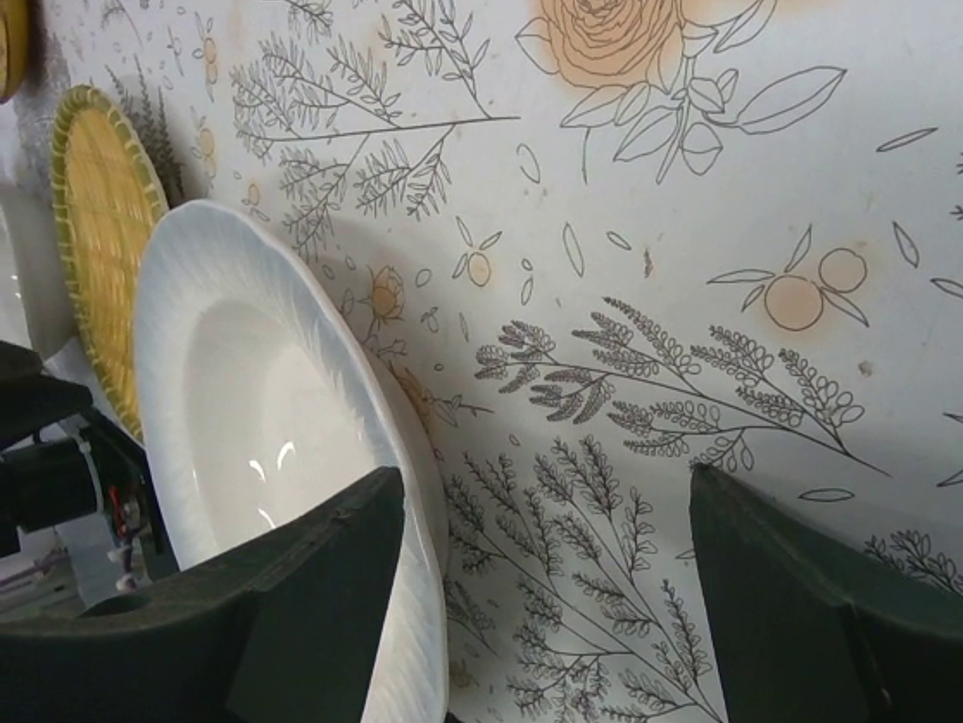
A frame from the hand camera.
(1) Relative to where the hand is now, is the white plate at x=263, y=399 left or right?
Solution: Left
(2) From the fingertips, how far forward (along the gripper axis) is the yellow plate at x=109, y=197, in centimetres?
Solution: 21.6 cm
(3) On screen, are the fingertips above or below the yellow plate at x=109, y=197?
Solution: Below
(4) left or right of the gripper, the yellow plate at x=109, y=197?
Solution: Left
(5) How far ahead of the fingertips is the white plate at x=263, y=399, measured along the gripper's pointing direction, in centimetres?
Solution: 9.2 cm
